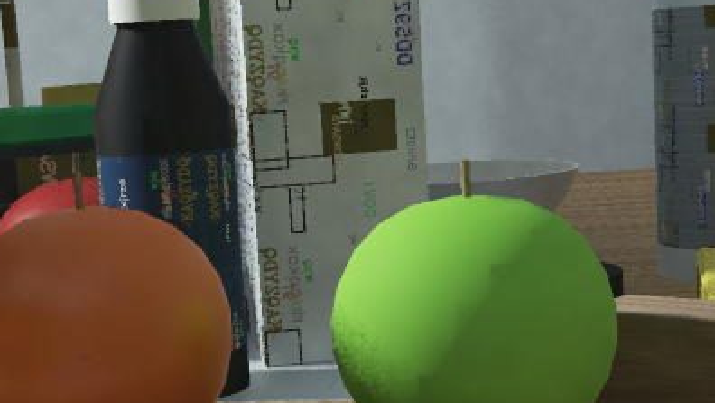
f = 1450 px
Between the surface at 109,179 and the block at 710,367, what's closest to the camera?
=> block at 710,367
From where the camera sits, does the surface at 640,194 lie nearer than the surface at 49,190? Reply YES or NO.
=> NO
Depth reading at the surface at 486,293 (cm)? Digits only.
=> 36.2
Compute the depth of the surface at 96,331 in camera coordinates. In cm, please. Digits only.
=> 36.9
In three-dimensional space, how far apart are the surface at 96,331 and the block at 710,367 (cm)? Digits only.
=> 16.9
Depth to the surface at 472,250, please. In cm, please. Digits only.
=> 36.8
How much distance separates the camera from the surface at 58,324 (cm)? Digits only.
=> 36.8
